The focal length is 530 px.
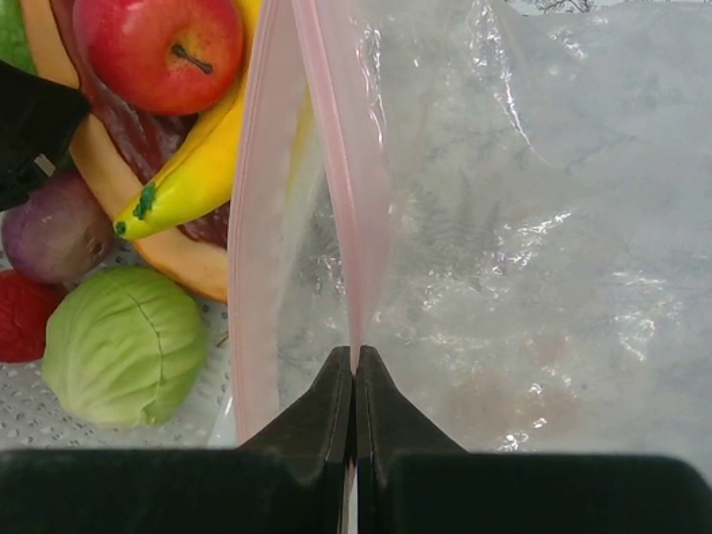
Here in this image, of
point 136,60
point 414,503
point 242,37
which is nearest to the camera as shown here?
point 414,503

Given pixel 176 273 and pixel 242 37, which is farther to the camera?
pixel 176 273

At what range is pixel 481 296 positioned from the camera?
33.1 cm

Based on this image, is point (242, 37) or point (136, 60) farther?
point (242, 37)

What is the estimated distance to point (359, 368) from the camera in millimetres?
123

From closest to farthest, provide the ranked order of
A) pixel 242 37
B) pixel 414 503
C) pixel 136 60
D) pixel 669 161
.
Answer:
pixel 414 503 < pixel 136 60 < pixel 242 37 < pixel 669 161

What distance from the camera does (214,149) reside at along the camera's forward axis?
0.872ft

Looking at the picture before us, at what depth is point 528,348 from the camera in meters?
0.322

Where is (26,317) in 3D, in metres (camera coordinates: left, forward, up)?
(0.210, 0.336, -0.032)

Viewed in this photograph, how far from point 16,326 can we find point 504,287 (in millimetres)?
308

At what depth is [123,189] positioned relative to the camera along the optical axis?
0.302m

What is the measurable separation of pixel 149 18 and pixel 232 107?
0.055 metres

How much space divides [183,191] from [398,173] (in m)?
0.138

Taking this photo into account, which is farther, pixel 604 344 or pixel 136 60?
pixel 604 344

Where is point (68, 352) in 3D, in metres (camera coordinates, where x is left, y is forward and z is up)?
(0.166, 0.305, -0.049)

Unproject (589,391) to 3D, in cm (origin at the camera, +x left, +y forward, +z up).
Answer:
(-14.0, 31.2, -7.5)

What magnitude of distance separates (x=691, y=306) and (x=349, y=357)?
0.845 feet

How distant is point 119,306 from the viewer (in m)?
0.292

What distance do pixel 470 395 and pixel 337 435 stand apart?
262 mm

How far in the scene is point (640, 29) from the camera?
1.033 feet

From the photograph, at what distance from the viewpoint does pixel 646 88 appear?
0.313 m

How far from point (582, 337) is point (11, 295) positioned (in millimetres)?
358

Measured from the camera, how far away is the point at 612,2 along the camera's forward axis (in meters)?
0.320
